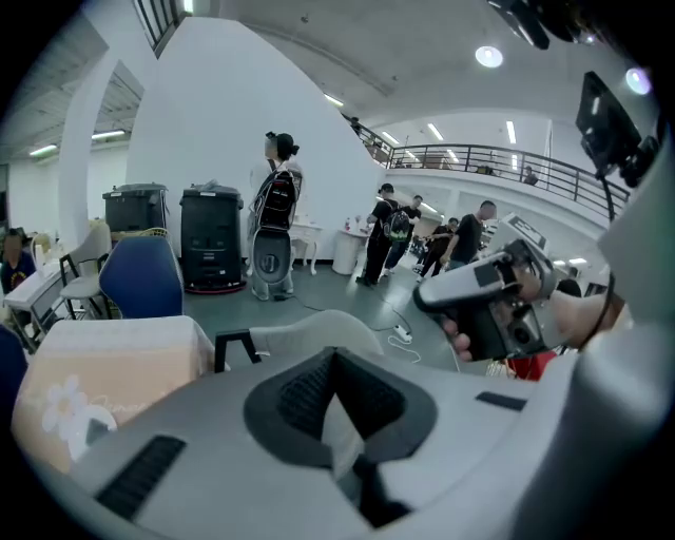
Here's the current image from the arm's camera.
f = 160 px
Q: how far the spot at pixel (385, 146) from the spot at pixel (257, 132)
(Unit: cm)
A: approx. 455.5 cm
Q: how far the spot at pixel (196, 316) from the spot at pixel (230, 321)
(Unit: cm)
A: approx. 31.7 cm
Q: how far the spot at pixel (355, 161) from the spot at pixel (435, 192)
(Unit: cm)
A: approx. 270.0 cm
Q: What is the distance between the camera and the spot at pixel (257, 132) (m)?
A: approx. 1.537 m
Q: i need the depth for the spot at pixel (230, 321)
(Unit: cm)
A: approx. 120.5 cm
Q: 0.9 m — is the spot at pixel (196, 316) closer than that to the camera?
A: nope
